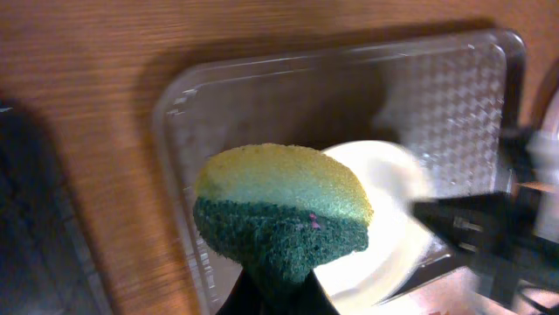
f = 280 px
<question>Planning a pinch grasp on the sponge: how wide is it (cm)? Number only.</question>
<answer>4.4</answer>
<question>What depth would a depth sensor at the camera report for the sponge (cm)? Number only.</question>
<answer>7.5</answer>
